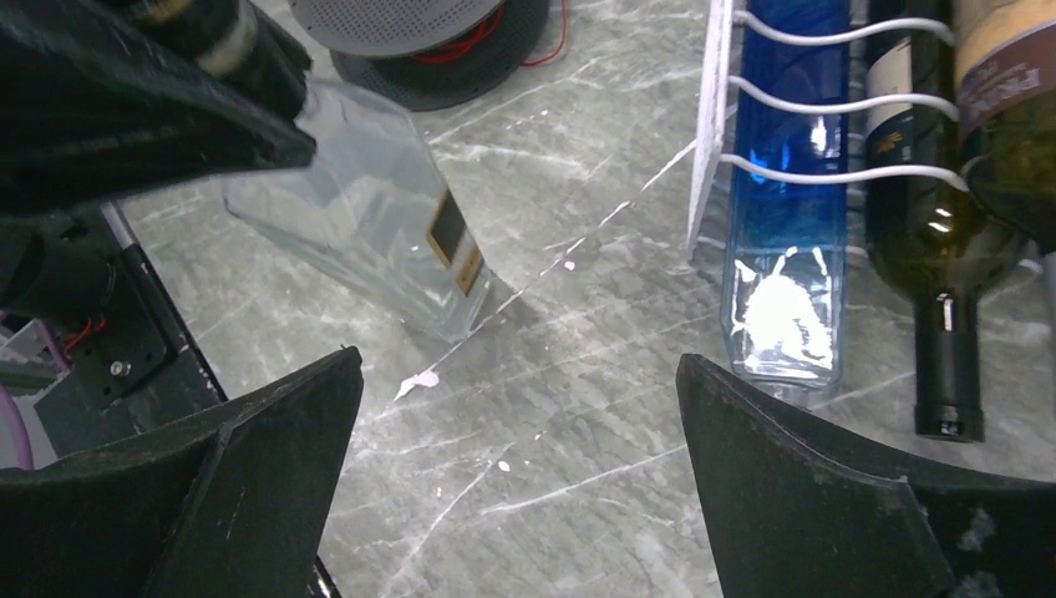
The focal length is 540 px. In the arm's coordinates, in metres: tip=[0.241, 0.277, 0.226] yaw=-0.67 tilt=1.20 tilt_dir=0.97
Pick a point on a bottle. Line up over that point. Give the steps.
Bottle: pixel (782, 277)
Going straight down, the gripper lands at: (590, 428)
Error right in the picture ≈ 0.109 m
Error up in the picture ≈ 0.070 m
Picture right, in the arm's axes = (cos(yaw), sin(yaw)) = (cos(-0.67), sin(-0.67)) = (0.784, -0.621)
Picture up, in the arm's axes = (-sin(yaw), cos(yaw)) = (0.621, 0.784)
Move = error right × picture right + error up × picture up = 0.109 × (0.784, -0.621) + 0.070 × (0.621, 0.784) = (0.129, -0.013) m
Target = tip + move = (0.241, 0.277) + (0.129, -0.013) = (0.370, 0.264) m
Distance to move = √(0.129² + (-0.013)²) = 0.130 m
Lined up before the move (within 0.02 m)? 0.130 ≥ 0.02, so no
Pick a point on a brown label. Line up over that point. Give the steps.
Brown label: pixel (1014, 75)
Going straight down, the gripper lands at: (590, 428)
Error right in the picture ≈ 0.179 m
Error up in the picture ≈ 0.115 m
Picture right, in the arm's axes = (cos(yaw), sin(yaw)) = (cos(-0.67), sin(-0.67)) = (0.784, -0.621)
Picture up, in the arm's axes = (-sin(yaw), cos(yaw)) = (0.621, 0.784)
Move = error right × picture right + error up × picture up = 0.179 × (0.784, -0.621) + 0.115 × (0.621, 0.784) = (0.212, -0.021) m
Target = tip + move = (0.241, 0.277) + (0.212, -0.021) = (0.453, 0.256) m
Distance to move = √(0.212² + (-0.021)²) = 0.213 m
Lined up before the move (within 0.02 m)? 0.213 ≥ 0.02, so no
